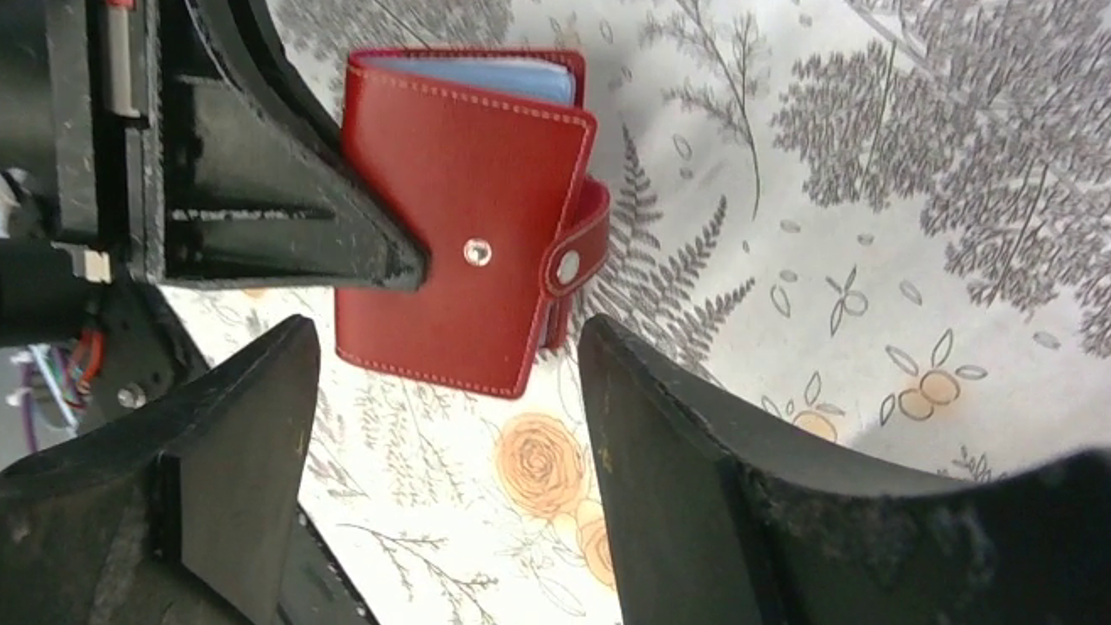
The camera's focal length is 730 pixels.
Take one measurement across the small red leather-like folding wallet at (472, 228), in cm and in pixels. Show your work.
Actual span ≈ 11.2 cm
Opposite edges: (465, 389), (481, 51)
Span in the image = √((481 - 465)² + (389 - 51)²) = 338 px
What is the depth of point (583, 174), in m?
0.22
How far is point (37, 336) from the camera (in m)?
0.40
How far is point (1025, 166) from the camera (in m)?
0.20
